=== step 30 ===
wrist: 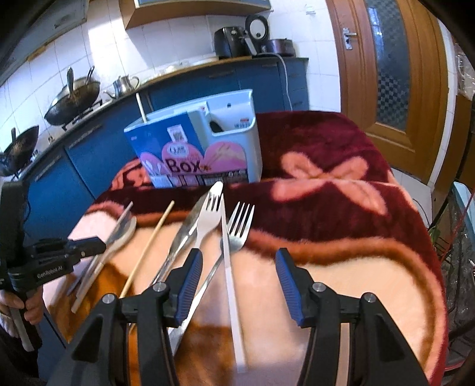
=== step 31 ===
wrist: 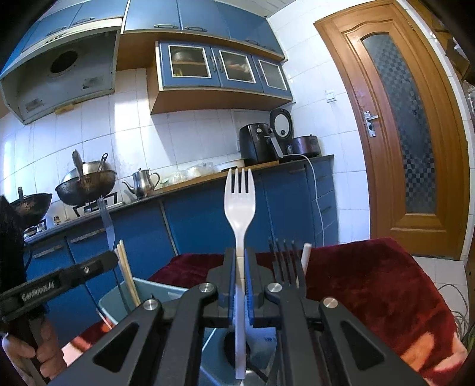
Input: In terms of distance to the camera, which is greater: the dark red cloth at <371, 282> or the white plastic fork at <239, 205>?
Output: dark red cloth
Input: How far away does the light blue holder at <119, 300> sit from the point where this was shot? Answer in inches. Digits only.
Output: 6.0
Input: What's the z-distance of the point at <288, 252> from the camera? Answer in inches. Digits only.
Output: 4.1
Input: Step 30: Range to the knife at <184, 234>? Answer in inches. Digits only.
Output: 7.4
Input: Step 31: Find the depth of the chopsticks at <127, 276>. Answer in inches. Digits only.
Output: 6.7
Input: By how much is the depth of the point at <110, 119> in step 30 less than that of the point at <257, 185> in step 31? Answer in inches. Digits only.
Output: 13.7
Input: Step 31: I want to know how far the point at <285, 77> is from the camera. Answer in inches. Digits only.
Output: 50.3
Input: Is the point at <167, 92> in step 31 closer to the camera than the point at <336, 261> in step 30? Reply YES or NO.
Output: NO.
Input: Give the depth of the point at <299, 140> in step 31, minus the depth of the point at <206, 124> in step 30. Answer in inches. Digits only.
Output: 39.7
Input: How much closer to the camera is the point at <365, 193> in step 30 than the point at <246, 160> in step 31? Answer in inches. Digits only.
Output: 38.1
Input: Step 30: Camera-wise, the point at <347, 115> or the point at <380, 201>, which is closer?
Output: point at <380, 201>
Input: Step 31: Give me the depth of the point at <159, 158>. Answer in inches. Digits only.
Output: 41.0
